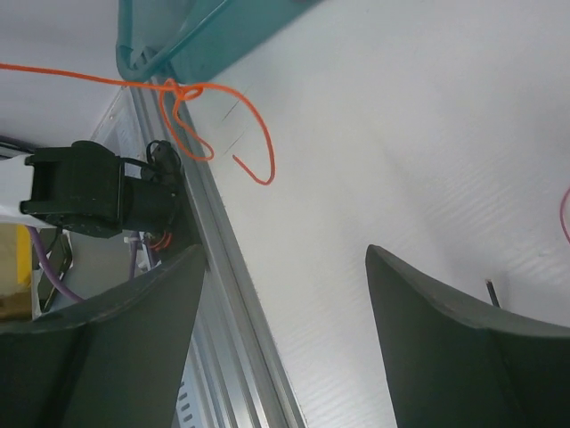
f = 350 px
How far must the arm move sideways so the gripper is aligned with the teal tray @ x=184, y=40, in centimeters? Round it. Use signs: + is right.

-10

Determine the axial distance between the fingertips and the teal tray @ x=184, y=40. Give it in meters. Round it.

0.26

